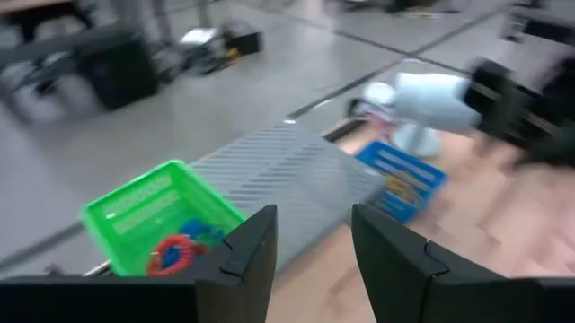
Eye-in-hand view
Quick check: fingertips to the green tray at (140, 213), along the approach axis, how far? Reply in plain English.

Close to 0.209 metres.

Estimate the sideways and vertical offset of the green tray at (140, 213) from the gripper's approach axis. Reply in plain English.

Aligning the claw with the green tray at (140, 213) in the gripper frame takes 0.190 metres to the left and 0.119 metres down.

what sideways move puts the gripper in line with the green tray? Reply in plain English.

0.190 metres to the left to line up with the green tray.

